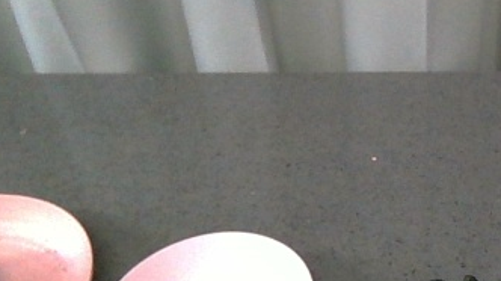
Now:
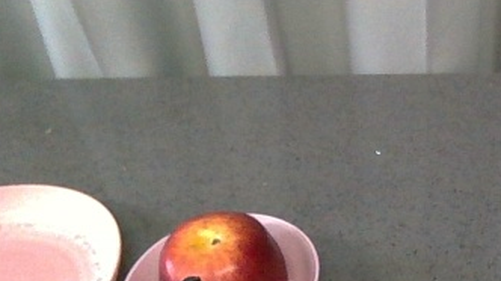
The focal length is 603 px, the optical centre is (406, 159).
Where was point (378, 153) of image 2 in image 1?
[374, 159]
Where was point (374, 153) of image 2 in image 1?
[370, 159]
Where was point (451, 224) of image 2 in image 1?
[452, 240]
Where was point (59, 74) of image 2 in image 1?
[38, 69]
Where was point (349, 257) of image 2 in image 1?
[341, 277]
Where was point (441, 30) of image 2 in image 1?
[442, 27]
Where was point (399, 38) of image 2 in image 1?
[397, 35]
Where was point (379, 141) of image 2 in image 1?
[375, 146]
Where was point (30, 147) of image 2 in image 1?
[4, 149]
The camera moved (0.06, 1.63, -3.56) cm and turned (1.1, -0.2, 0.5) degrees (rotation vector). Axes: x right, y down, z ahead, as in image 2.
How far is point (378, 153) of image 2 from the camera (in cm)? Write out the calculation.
Match in image 1: (374, 159)
Lens distortion: small
Without the rotation = (374, 159) rotated by (-1.1, 0.2, -0.5) degrees = (376, 171)
Disparity in y = 171 - 153 = 18 px
Pixels from centre = 171 - 159 = 12 px
Depth = (focal length × move down - pixels from centre × move ahead) / disparity = (603 × 1.63 - 12 × (-3.56)) / 18 = (982.89 - (-42.72)) / 18 = 1025.61 / 18 = 57.0 cm
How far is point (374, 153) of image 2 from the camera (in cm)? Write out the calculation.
Match in image 1: (370, 159)
Lens distortion: small
Without the rotation = (370, 159) rotated by (-1.1, 0.2, -0.5) degrees = (372, 171)
Disparity in y = 171 - 153 = 18 px
Pixels from centre = 171 - 159 = 12 px
Depth = (focal length × move down - pixels from centre × move ahead) / disparity = (603 × 1.63 - 12 × (-3.56)) / 18 = (982.89 - (-42.72)) / 18 = 1025.61 / 18 = 57.0 cm
